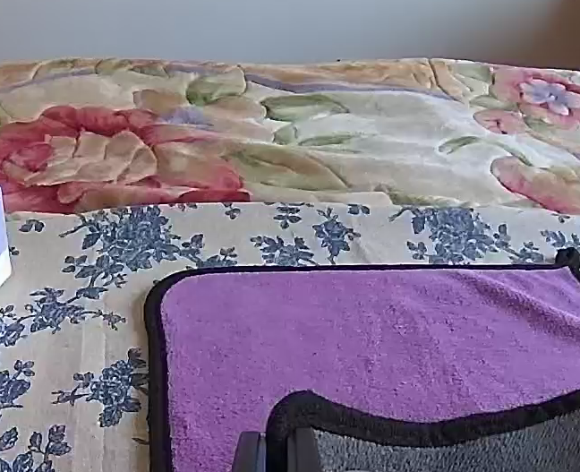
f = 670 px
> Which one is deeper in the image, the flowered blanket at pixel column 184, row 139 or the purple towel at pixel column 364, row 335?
flowered blanket
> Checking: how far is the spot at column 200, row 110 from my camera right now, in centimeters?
71.5
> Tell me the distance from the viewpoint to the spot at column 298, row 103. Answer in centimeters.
75.9
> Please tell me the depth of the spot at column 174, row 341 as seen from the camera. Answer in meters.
0.316
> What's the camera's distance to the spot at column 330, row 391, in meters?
0.292
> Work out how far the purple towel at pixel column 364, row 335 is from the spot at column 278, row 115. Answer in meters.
0.436
